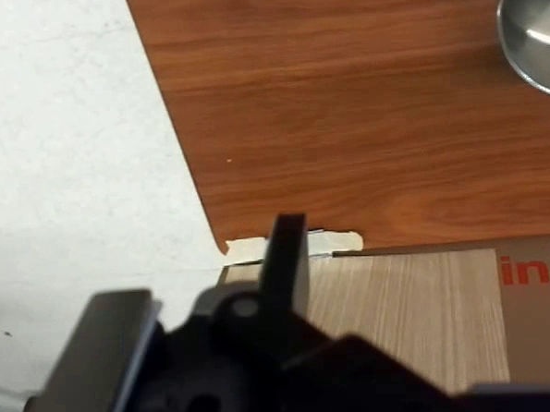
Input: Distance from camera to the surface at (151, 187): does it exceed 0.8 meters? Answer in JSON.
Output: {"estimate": true}
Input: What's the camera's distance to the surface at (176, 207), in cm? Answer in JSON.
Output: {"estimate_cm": 164.2}
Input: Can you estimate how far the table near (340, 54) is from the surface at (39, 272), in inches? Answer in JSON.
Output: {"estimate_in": 62.3}
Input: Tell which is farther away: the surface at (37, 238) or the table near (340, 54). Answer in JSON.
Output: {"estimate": "surface at (37, 238)"}
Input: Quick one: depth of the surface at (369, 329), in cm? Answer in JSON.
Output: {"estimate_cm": 50.1}
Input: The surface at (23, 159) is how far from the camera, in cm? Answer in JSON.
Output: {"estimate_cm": 165.3}
